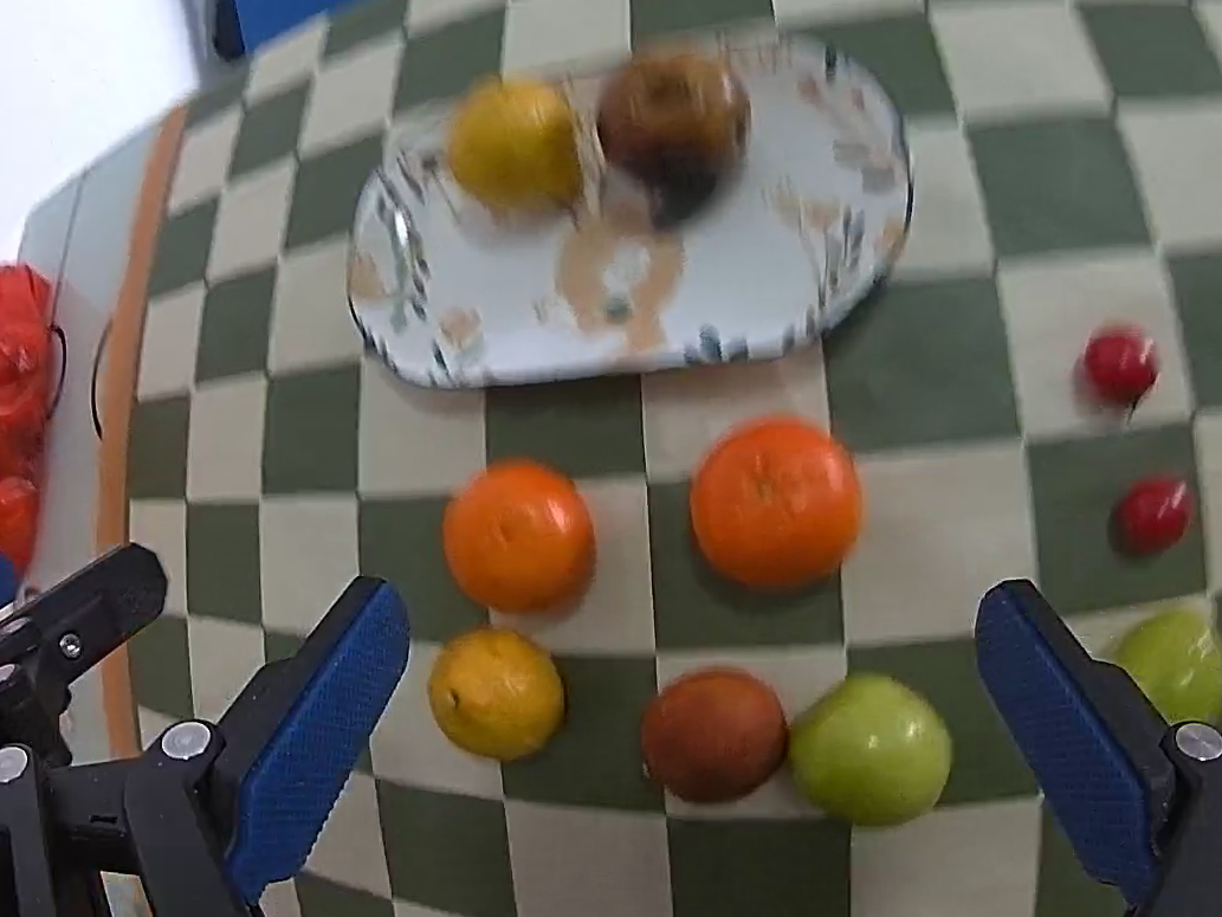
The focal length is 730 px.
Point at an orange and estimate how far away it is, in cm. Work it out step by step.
Position in the image: (519, 536)
Edge pixels: (513, 461), (523, 612)
Size in pixels = sqrt((523 - 513)^2 + (612 - 461)^2) = 151 px
True size: about 6.1 cm
Distance = focal length * true size / size in pixels = 730 * 6.1 / 151 = 29.5 cm
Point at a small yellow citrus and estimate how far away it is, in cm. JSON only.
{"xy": [493, 685], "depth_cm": 25.7}
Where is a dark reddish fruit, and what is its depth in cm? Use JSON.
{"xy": [1157, 509], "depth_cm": 23.3}
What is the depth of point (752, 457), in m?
0.256
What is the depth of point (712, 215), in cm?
32.2
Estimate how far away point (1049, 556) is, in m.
0.260
